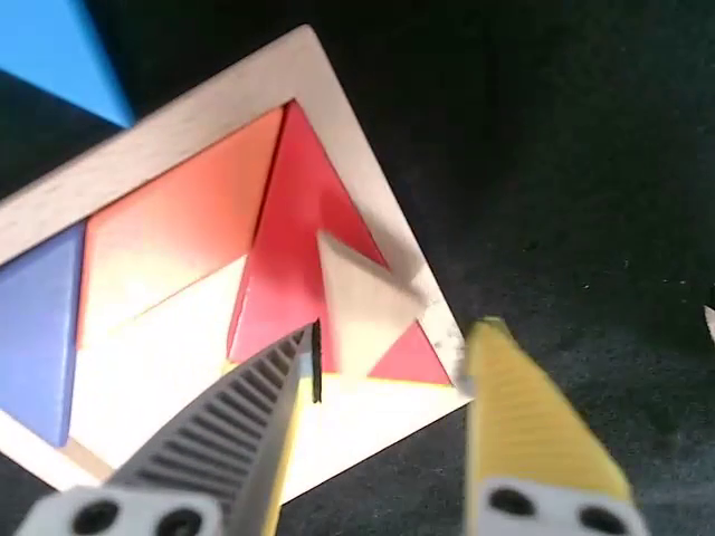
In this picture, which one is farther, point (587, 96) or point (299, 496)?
point (299, 496)

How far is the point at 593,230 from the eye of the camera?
14.7 cm

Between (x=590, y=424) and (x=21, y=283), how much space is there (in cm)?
18.4

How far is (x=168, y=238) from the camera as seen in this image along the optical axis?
119mm

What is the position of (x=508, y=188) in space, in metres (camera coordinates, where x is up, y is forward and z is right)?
(0.020, 0.136, 0.044)

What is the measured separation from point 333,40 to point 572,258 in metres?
0.09

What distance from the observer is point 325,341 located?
0.14 metres

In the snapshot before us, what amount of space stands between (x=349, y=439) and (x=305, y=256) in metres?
0.07

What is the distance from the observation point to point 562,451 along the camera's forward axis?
85 mm

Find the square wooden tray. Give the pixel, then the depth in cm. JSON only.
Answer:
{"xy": [169, 133], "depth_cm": 10.8}

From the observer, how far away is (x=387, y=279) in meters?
0.14

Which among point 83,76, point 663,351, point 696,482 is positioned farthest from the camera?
point 696,482

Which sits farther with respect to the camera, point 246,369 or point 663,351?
point 663,351

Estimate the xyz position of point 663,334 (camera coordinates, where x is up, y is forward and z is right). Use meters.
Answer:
(-0.024, 0.170, 0.106)

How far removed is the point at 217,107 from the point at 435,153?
54 millimetres

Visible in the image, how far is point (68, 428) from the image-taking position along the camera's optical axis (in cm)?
14.1

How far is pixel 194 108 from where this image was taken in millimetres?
107

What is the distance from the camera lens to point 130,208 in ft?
0.38
